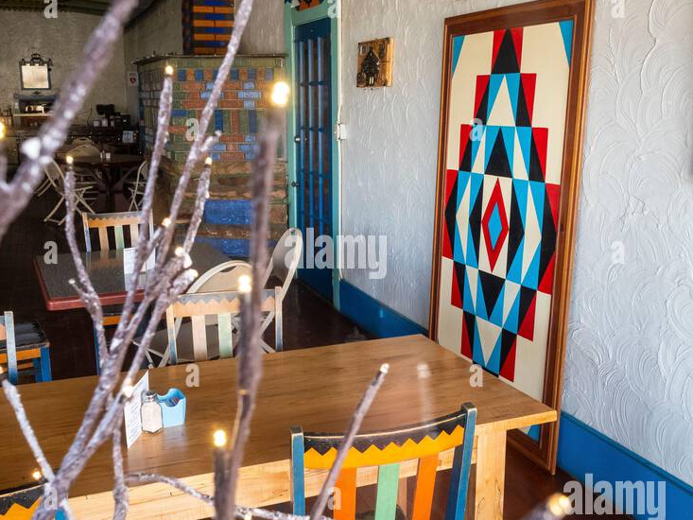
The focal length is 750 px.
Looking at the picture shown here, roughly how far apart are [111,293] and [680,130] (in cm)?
233

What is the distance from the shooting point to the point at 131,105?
1765 centimetres

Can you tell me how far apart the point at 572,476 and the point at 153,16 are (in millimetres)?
12524

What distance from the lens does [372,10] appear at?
16.5ft

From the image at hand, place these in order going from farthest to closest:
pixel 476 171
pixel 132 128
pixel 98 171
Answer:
pixel 132 128, pixel 98 171, pixel 476 171

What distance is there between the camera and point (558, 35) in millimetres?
3252

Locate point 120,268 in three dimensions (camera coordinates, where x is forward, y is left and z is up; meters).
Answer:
(3.75, 1.13, -0.04)

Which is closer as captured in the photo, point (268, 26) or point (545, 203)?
point (545, 203)

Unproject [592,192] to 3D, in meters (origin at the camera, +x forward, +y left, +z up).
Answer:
(3.16, -1.02, 0.28)

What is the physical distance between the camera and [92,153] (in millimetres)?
10703

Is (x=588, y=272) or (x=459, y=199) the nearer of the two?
(x=588, y=272)

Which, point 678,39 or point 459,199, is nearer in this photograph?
point 678,39

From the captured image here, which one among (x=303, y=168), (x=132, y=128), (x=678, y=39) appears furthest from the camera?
(x=132, y=128)

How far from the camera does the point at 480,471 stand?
2109 millimetres

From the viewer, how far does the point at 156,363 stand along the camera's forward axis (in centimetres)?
369

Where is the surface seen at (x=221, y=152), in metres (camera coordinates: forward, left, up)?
(6.64, 1.10, 0.94)

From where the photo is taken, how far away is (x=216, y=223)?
6763 millimetres

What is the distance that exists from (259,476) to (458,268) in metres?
2.46

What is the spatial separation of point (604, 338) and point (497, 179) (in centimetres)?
99

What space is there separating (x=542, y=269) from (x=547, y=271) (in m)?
0.04

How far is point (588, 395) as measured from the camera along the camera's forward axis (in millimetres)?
3232

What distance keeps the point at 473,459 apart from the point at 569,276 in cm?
140

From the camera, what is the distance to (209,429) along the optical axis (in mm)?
2001
